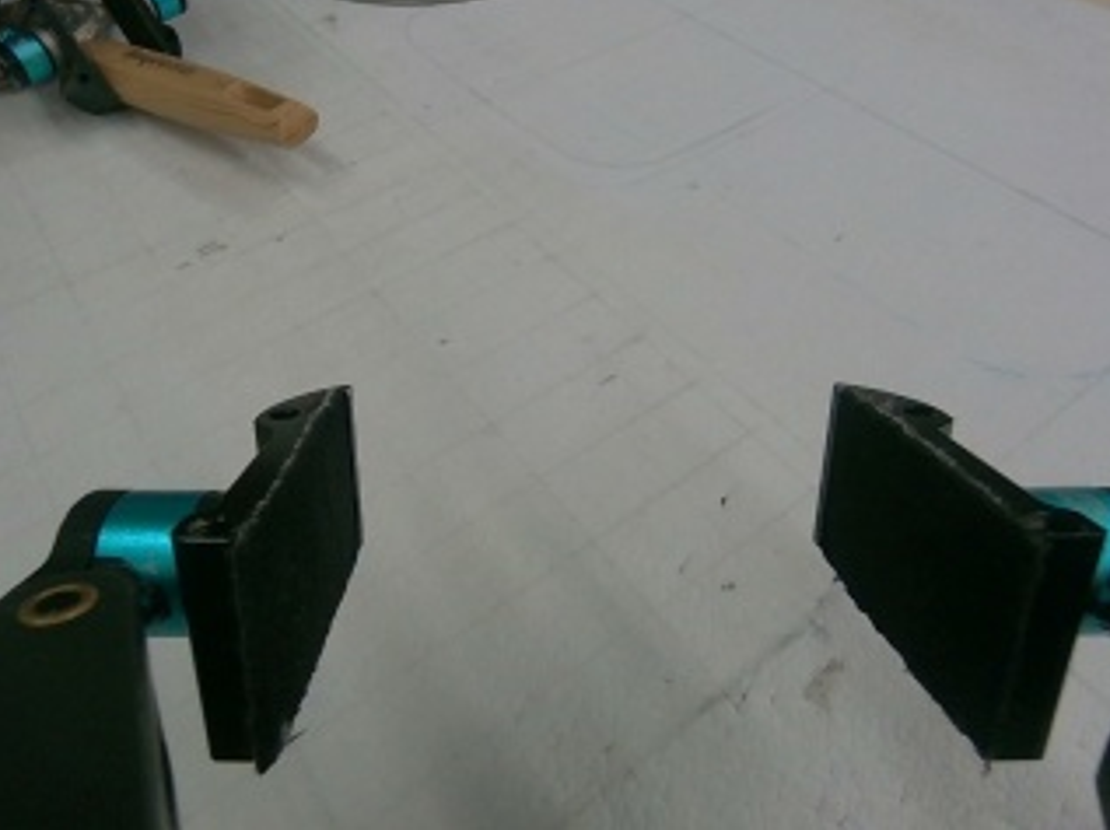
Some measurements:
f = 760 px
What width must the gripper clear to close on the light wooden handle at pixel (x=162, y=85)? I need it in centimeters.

around 1.9 cm

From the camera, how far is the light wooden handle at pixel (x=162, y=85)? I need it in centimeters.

around 25.0 cm

